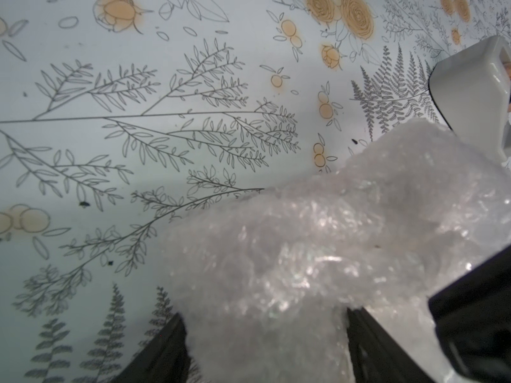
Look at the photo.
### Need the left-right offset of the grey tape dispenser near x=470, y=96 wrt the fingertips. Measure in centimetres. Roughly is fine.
19 centimetres right

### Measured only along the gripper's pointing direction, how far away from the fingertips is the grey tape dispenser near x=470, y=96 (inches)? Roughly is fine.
6 inches

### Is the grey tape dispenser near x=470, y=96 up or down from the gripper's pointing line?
up

